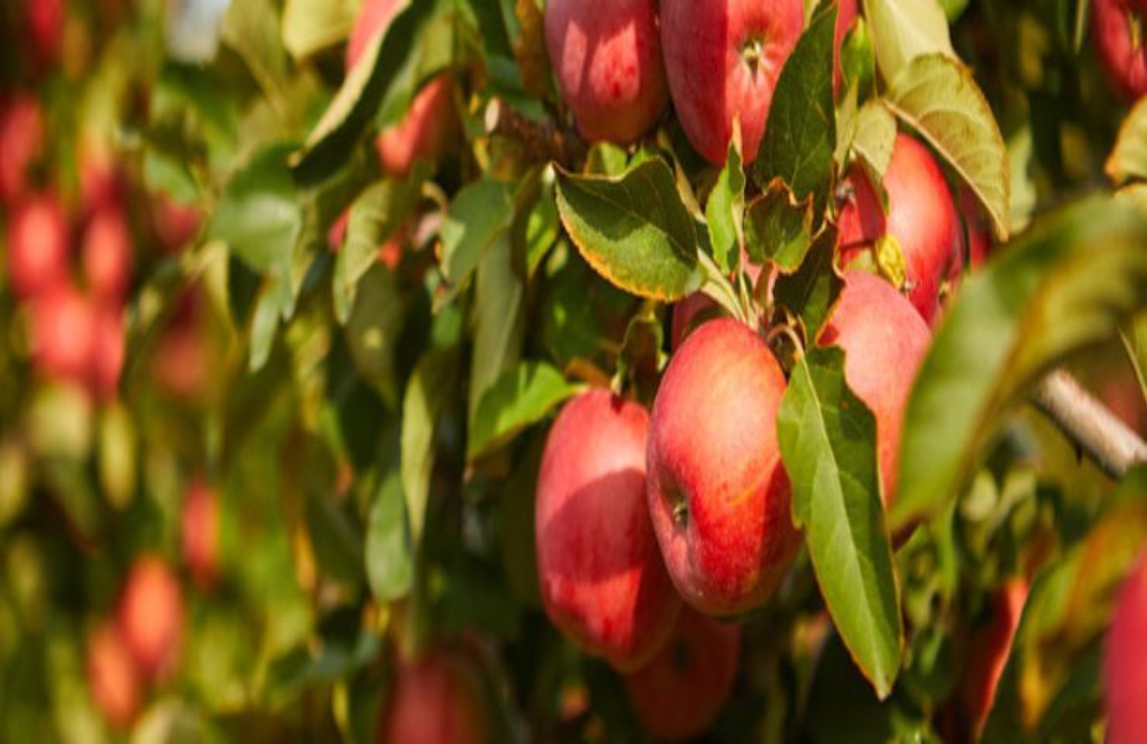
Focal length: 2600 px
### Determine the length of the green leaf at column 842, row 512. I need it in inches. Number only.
3.3

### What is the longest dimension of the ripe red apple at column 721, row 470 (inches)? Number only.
2.8

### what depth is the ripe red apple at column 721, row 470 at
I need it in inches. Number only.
25.0

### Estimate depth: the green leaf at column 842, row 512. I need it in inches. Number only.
24.6

